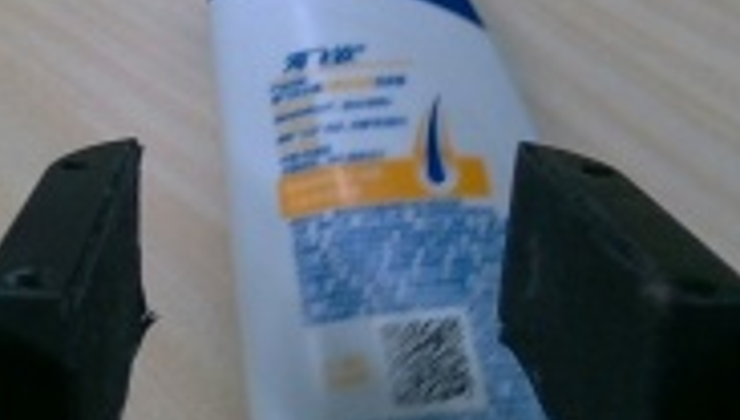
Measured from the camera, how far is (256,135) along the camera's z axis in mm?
151

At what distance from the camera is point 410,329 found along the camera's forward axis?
13.6cm

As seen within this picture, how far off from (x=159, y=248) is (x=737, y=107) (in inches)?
4.83

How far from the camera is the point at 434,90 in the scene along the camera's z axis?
15.5cm

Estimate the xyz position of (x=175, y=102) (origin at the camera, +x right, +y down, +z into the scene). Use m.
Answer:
(-0.043, -0.024, 0.191)

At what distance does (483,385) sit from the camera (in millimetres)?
135

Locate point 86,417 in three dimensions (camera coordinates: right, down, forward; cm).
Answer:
(-2.4, 1.8, 7.4)

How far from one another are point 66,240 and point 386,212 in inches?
2.86

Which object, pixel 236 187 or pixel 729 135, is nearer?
pixel 236 187

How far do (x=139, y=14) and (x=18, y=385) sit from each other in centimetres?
14.6

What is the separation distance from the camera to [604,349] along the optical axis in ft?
0.271

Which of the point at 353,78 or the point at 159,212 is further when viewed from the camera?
the point at 159,212

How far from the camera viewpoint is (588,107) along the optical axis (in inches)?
7.54

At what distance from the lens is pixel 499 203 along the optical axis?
0.492 feet

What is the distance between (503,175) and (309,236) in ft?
0.116

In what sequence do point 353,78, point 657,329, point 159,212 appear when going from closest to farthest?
point 657,329
point 353,78
point 159,212

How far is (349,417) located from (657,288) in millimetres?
66

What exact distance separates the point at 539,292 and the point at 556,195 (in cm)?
1.1

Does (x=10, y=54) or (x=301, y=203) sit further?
(x=10, y=54)

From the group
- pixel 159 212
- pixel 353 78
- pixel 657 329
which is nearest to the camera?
pixel 657 329

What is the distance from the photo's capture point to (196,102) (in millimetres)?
191

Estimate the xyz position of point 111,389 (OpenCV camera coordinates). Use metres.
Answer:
(-0.025, 0.017, 0.083)

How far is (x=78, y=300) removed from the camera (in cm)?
7.1
